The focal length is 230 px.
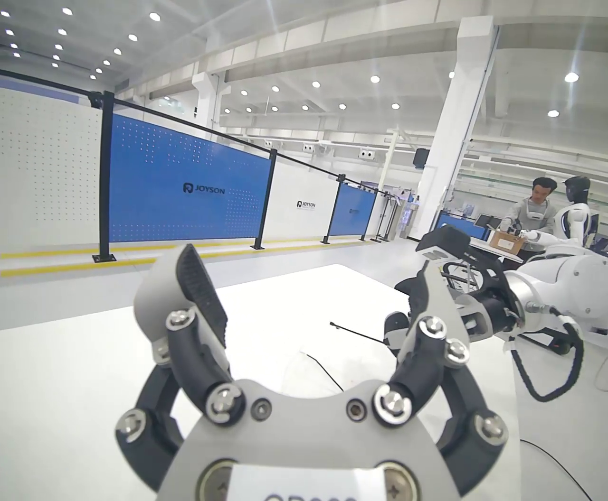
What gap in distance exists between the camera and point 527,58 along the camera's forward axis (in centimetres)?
340.1

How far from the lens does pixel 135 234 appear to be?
5.805 feet

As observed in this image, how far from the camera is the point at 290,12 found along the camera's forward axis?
397.7 cm

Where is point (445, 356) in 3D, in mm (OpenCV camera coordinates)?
(46, 35, 75)

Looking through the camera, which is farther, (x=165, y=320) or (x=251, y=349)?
(x=251, y=349)

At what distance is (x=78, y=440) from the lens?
0.193m

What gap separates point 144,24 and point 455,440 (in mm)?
6978

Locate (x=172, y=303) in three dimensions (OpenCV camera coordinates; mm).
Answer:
(-50, 20, 82)

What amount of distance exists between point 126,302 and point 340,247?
10.304ft

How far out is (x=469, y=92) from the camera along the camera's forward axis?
3863mm

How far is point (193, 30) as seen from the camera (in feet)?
14.260

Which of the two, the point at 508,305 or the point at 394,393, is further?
the point at 508,305

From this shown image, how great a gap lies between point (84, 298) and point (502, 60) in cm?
658.9

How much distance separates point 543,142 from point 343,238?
15.179ft

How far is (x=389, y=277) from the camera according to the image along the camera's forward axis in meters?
2.870

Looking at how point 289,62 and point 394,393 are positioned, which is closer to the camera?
point 394,393

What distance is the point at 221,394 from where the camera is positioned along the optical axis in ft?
0.201
